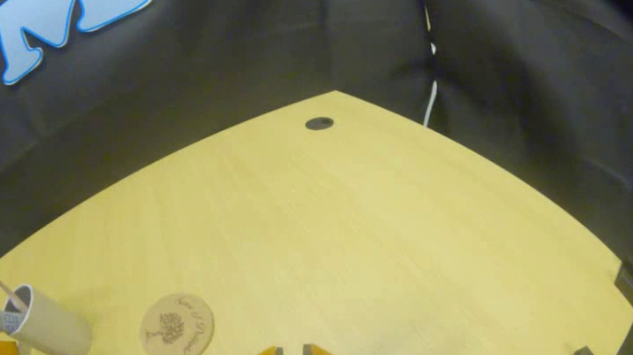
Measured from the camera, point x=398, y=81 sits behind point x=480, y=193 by 343 mm.
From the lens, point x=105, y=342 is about 204 mm away.
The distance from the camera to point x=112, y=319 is 232 mm.
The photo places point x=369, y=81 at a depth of 665 mm.
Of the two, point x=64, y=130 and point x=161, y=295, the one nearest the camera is point x=161, y=295.
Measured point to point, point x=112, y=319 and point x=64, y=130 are 420 mm apart.
